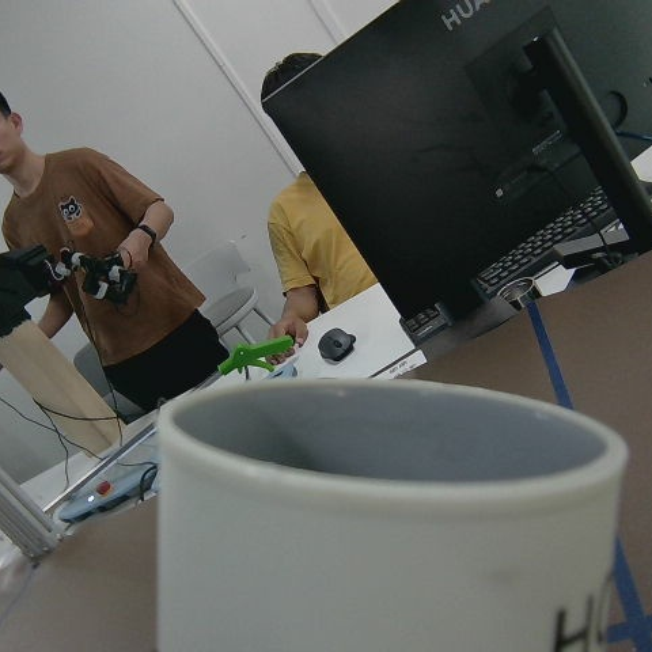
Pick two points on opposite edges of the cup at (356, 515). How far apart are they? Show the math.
Real span ≈ 7.7 cm
Edges: (160, 515), (616, 515)
Span in pixels = 616 − 160 = 456 px
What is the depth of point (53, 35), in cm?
250.9
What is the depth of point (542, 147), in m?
0.750
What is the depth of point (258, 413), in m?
0.157
